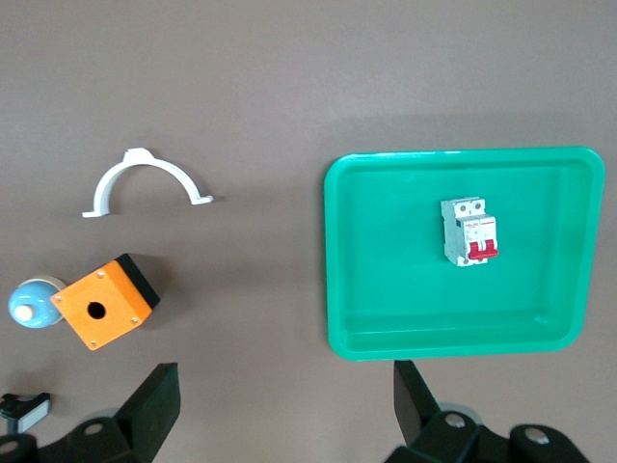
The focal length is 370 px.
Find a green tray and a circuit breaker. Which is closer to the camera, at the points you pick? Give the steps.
Green tray: pixel (401, 303), depth ≈ 49.3 cm
Circuit breaker: pixel (469, 231), depth ≈ 40.8 cm
Comparison: 40.8 < 49.3
Closer: circuit breaker
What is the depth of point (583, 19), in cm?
41.8
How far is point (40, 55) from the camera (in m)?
0.410
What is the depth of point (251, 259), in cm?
47.4
